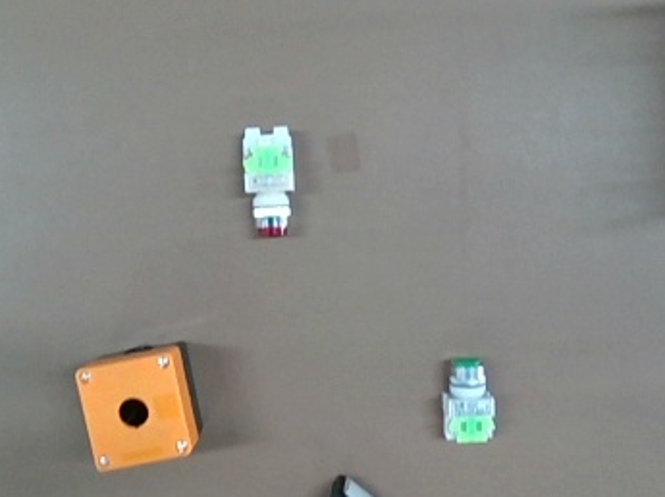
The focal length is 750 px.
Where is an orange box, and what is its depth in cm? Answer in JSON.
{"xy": [139, 397], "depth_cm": 54.4}
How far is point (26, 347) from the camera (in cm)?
59.3
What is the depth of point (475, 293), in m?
0.604
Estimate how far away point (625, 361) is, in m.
0.612
